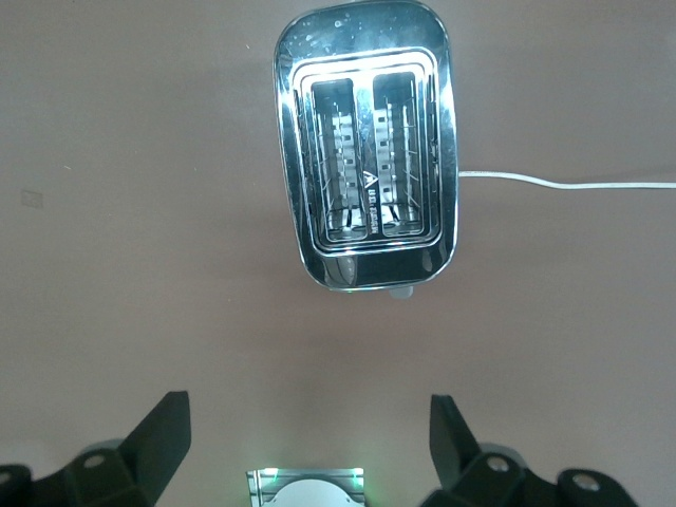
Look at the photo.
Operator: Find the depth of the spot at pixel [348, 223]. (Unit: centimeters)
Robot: I'd say 39.0 centimeters.
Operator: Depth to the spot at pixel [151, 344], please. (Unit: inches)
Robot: The spot at pixel [151, 344] sits about 24.5 inches away.
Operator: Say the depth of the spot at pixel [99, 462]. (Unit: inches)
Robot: Maybe 4.1 inches.
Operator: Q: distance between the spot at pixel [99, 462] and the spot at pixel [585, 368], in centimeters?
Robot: About 67.7 centimeters, straight-line.
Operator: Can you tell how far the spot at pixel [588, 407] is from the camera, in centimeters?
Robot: The camera is 63.3 centimeters from the spot at pixel [588, 407].
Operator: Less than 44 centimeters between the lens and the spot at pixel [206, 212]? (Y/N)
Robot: N
